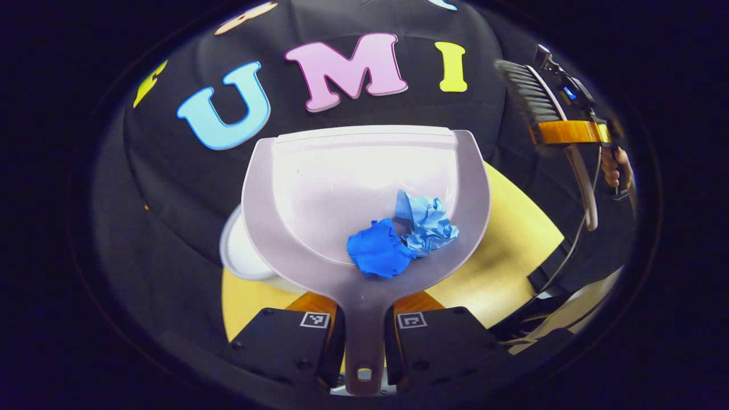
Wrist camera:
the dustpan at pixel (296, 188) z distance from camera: 5.6 inches
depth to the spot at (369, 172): 5.5 inches
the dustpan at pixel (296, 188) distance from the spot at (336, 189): 1.4 inches
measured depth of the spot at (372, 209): 5.5 inches
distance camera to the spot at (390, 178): 5.5 inches
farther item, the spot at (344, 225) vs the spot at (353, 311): the spot at (344, 225)
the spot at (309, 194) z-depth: 5.6 inches
